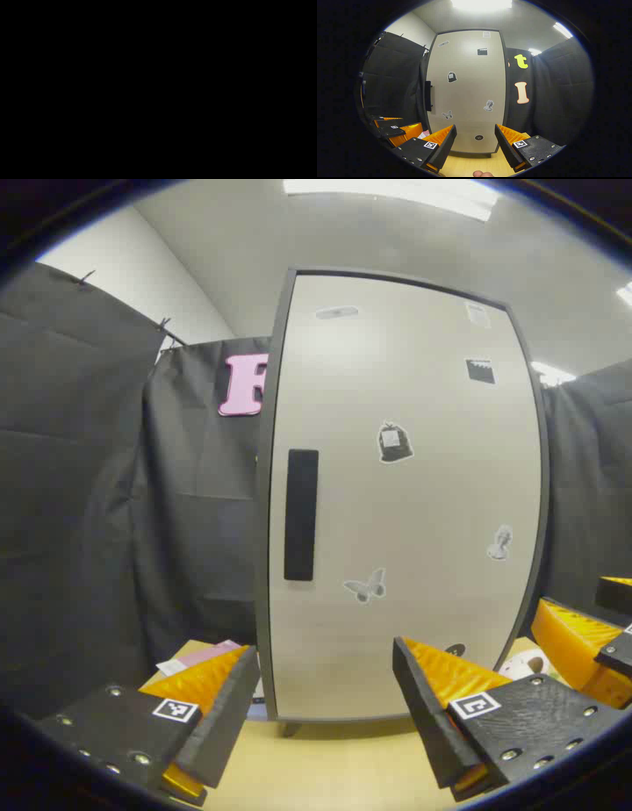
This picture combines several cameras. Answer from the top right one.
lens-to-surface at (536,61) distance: 0.731m
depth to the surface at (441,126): 0.319m
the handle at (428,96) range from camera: 0.294m
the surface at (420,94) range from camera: 0.853m
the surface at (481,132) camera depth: 0.309m
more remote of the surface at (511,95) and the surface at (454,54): the surface at (511,95)
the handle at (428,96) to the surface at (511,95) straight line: 1.067m
